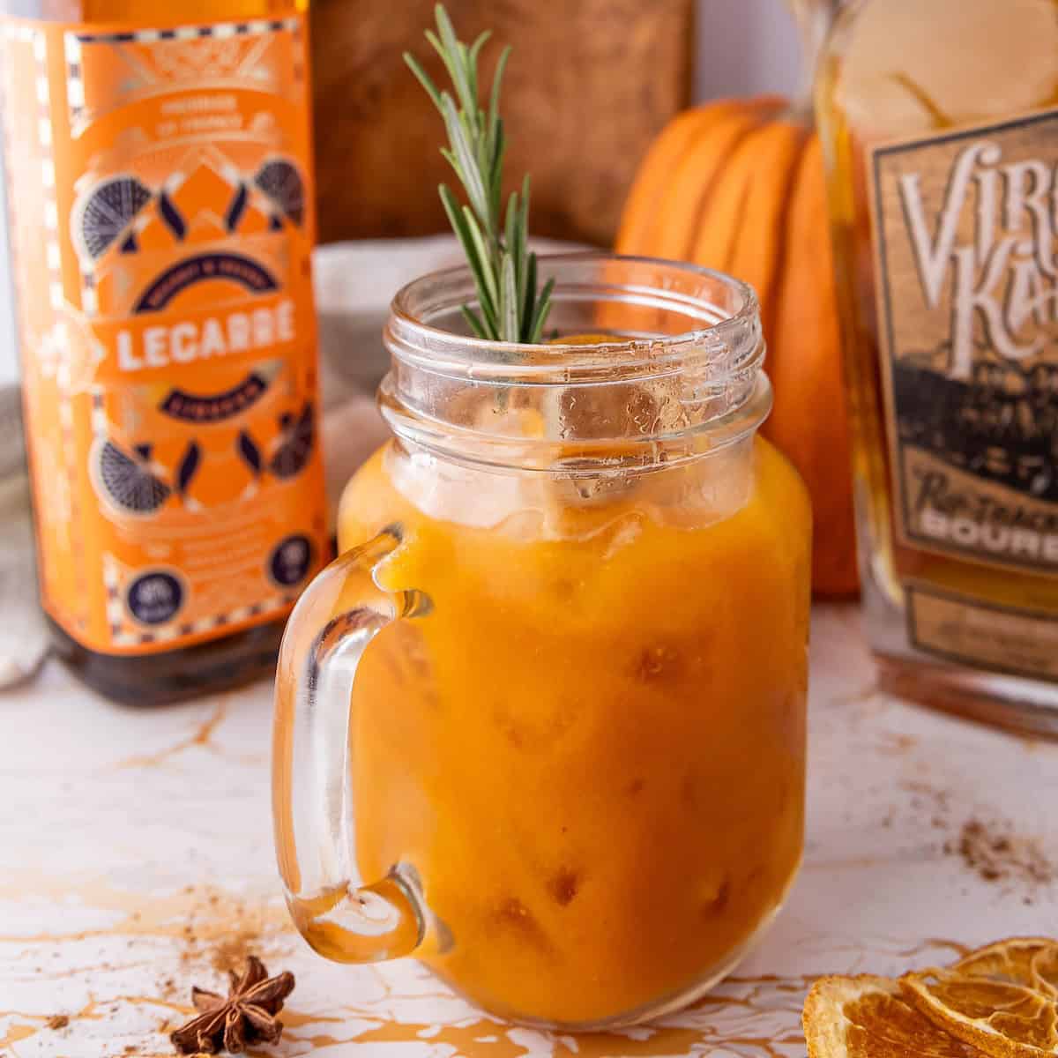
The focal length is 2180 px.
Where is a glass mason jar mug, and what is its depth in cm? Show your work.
Position in the image: (559, 656)
Edges: (506, 1016), (617, 259)
Span in the image = √((617 − 506)² + (1016 − 259)²) = 765 px
True span ≈ 13.0 cm
Distance = focal length × true span / span in the image = 2180 × 13.0 / 765 = 37.0 cm
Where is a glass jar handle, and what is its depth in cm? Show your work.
Position in the image: (329, 763)
Edges: (332, 564), (339, 961)
Span in the image = √((339 − 332)² + (961 − 564)²) = 397 px
True span ≈ 6.8 cm
Distance = focal length × true span / span in the image = 2180 × 6.8 / 397 = 37.3 cm
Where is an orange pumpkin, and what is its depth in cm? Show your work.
Position in the image: (786, 258)
Edges: (705, 106), (853, 588)
Span in the image = √((853 − 705)² + (588 − 106)²) = 504 px
True span ≈ 12.1 cm
Distance = focal length × true span / span in the image = 2180 × 12.1 / 504 = 52.3 cm
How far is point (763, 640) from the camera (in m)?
0.377
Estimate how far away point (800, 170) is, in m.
0.521
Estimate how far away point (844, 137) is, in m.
0.463
